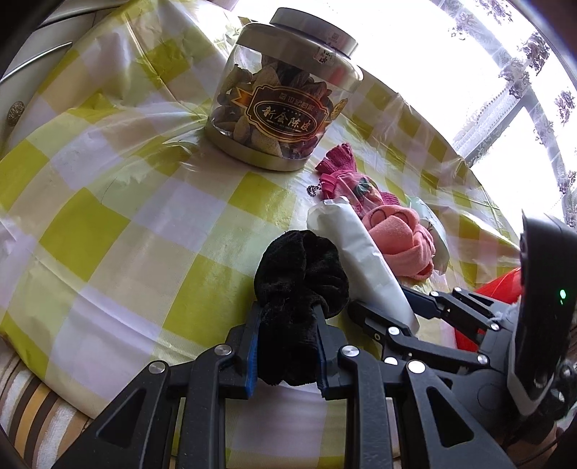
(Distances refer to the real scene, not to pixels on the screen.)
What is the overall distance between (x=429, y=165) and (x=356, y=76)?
0.420 m

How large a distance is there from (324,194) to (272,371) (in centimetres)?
19.3

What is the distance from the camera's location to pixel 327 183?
0.778ft

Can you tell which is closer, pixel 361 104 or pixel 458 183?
pixel 361 104

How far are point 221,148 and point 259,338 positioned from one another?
0.190 m

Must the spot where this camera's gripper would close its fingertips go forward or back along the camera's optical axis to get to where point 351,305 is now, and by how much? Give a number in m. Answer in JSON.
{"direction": "forward", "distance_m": 0.028}

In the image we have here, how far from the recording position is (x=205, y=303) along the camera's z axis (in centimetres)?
12.4

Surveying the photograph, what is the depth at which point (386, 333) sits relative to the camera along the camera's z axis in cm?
11.3

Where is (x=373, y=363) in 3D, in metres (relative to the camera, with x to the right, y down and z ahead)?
(0.033, 0.042, 0.070)

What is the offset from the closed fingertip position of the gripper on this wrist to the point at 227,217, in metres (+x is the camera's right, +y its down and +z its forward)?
(-0.044, -0.060, 0.037)

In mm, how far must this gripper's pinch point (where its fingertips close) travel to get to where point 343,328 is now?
58

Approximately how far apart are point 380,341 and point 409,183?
0.430 m

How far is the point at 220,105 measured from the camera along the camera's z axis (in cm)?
18.5

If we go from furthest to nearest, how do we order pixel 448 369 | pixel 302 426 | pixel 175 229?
pixel 175 229 > pixel 302 426 > pixel 448 369

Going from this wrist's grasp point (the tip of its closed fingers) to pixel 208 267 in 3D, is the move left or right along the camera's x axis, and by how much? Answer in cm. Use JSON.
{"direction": "left", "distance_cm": 4.9}

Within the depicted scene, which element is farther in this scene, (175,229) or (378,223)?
(378,223)

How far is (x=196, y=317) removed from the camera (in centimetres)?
11.7

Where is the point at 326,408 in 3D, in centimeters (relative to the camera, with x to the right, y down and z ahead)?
(2.7, 10.3, 11.5)

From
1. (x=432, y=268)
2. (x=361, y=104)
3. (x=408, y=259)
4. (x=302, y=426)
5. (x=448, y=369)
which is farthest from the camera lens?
(x=361, y=104)

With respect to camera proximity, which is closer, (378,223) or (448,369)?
(448,369)

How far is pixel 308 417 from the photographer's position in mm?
108

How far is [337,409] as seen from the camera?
0.386ft

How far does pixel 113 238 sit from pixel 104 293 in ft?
0.127

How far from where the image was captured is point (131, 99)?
16.3 cm

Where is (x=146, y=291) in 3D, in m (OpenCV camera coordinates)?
(-0.081, 0.025, 0.110)

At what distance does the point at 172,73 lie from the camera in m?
0.185

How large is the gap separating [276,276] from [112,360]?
4.13 inches
